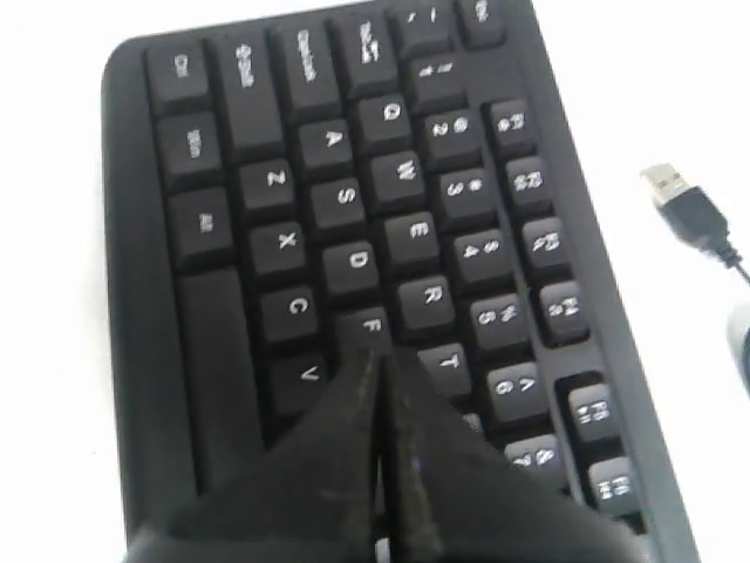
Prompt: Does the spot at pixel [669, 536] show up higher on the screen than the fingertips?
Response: No.

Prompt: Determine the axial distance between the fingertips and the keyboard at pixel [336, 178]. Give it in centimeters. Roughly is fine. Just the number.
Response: 7

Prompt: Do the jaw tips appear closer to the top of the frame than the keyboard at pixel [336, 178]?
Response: No.

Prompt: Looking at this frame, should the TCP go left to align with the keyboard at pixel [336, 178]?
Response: Yes.

